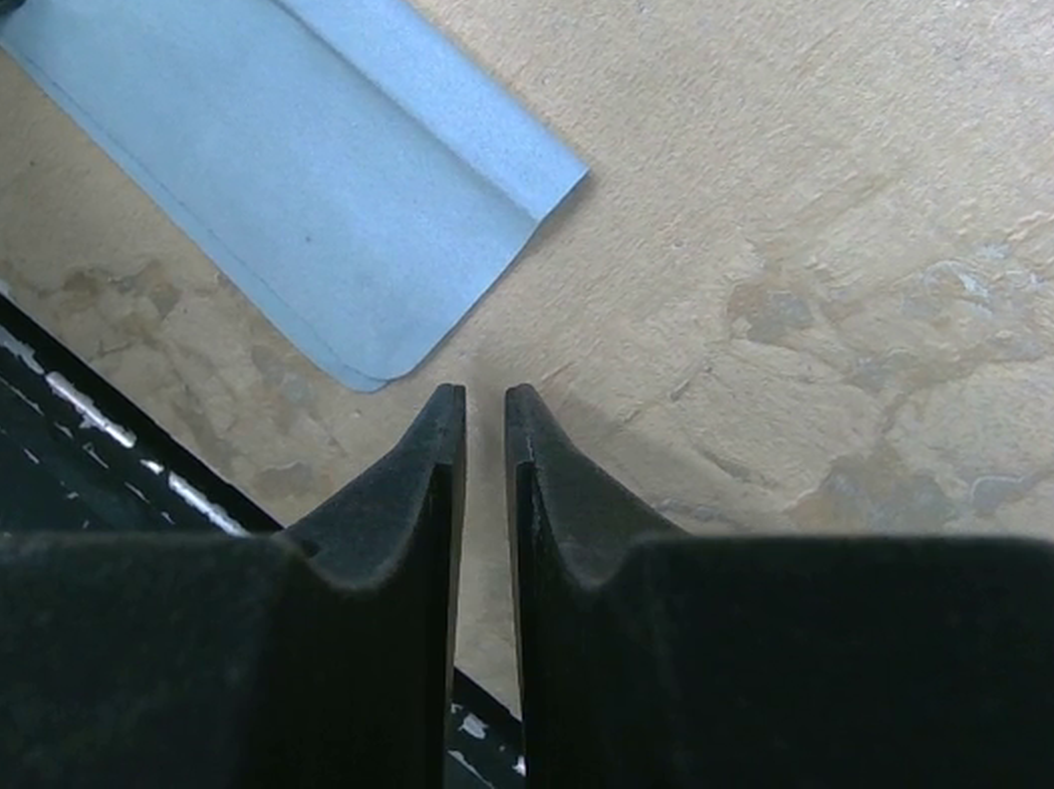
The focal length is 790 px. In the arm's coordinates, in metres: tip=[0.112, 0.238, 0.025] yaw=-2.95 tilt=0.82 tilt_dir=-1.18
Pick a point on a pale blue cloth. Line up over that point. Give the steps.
Pale blue cloth: pixel (346, 165)
Spot straight below the gripper: (500, 386)
Error right in the picture ≈ -0.032 m
Error up in the picture ≈ 0.046 m
Picture right, in the arm's axes = (cos(yaw), sin(yaw)) = (cos(-2.95), sin(-2.95)) = (-0.982, -0.190)
Picture up, in the arm's axes = (-sin(yaw), cos(yaw)) = (0.190, -0.982)
Move = error right × picture right + error up × picture up = -0.032 × (-0.982, -0.190) + 0.046 × (0.190, -0.982) = (0.040, -0.039) m
Target = tip + move = (0.112, 0.238) + (0.040, -0.039) = (0.152, 0.199) m
Distance to move = √(0.040² + (-0.039)²) = 0.056 m
Lined up to begin with (within 0.02 m)? 0.056 ≥ 0.02, so no
